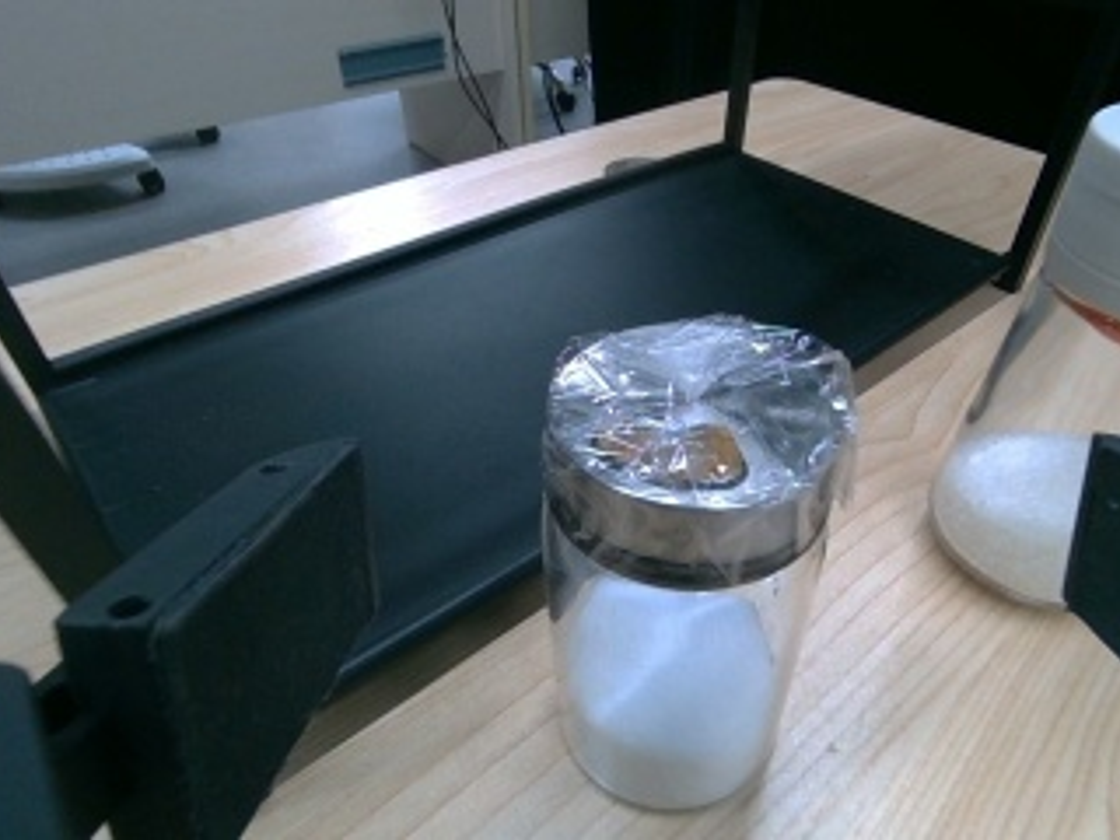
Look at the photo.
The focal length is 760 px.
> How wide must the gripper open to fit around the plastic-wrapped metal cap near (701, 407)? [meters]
0.054 m
